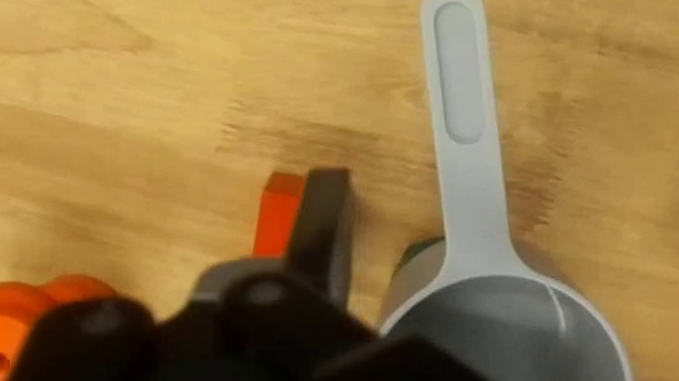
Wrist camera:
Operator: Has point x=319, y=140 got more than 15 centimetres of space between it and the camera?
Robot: yes
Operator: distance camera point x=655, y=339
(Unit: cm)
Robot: 37.9 centimetres
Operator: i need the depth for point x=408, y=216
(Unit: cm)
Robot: 36.9 centimetres
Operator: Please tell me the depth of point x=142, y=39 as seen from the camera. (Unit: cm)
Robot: 35.5 centimetres
